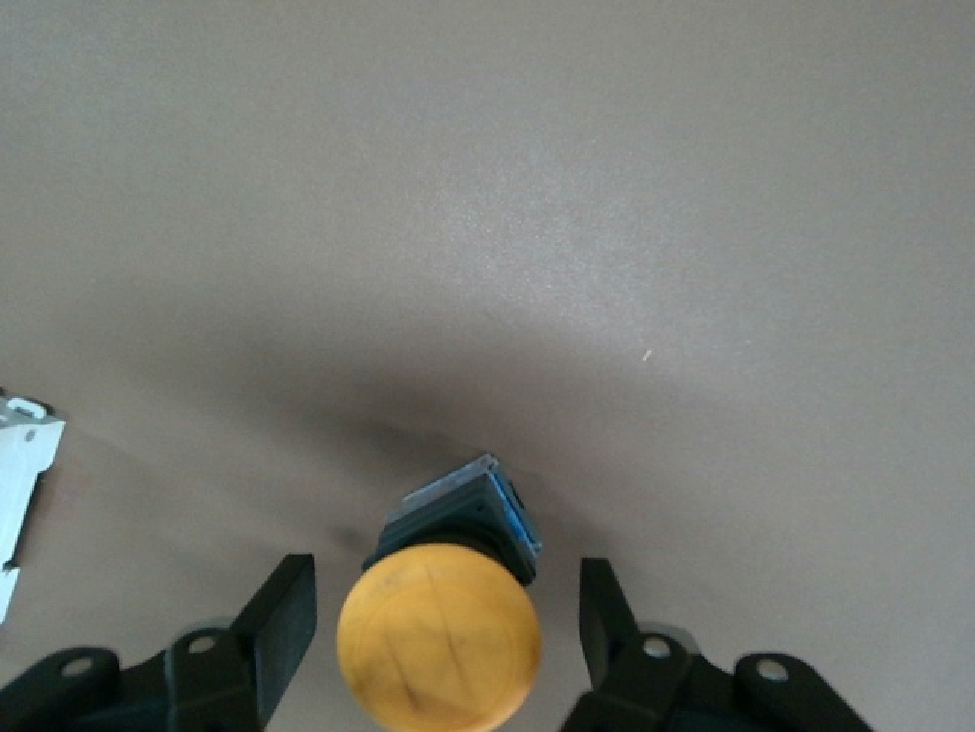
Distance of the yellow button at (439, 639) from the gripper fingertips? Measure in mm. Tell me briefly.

It's 56 mm.

